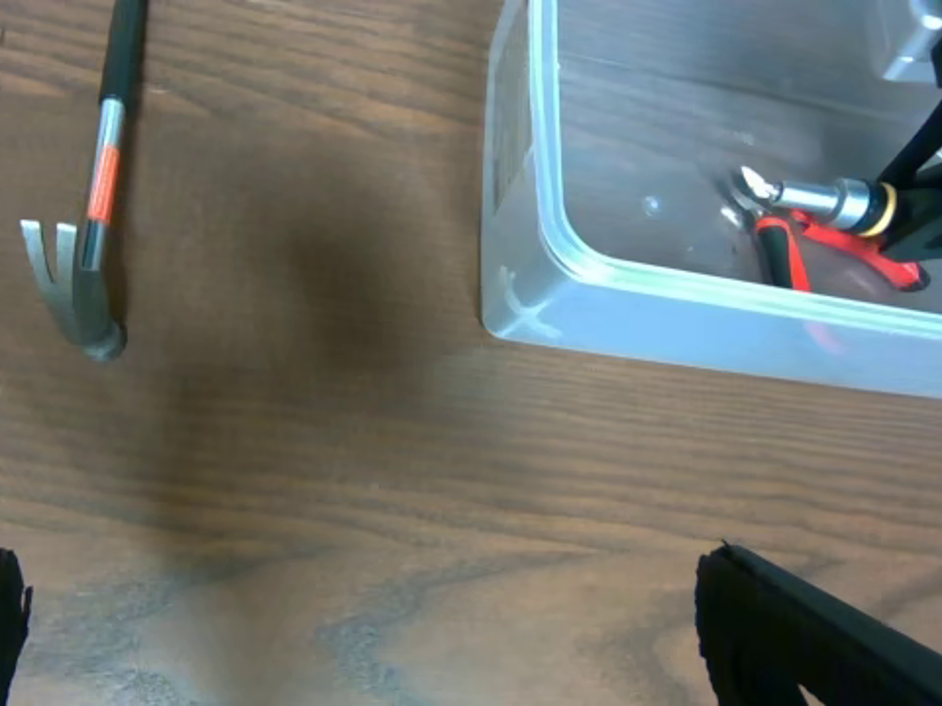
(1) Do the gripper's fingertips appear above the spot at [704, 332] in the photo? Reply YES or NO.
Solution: NO
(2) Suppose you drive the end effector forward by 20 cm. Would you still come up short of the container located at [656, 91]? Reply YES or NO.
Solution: YES
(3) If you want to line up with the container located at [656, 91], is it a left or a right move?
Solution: right
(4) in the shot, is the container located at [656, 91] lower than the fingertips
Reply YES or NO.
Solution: NO
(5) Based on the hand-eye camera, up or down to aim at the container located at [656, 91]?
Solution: up
